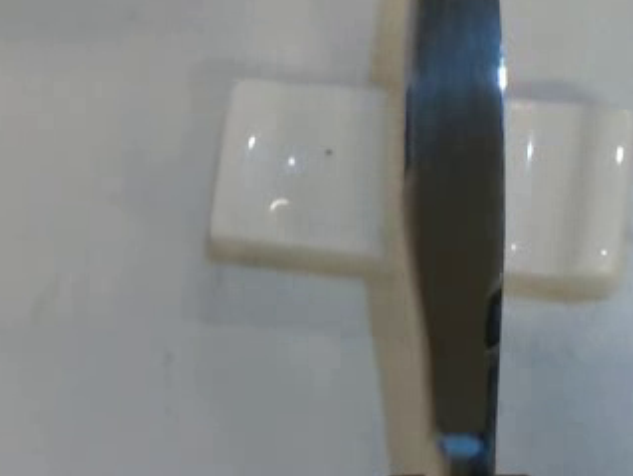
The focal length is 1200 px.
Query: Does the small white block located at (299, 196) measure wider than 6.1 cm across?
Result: No.
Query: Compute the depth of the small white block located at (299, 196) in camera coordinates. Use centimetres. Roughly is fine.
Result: 22 cm.
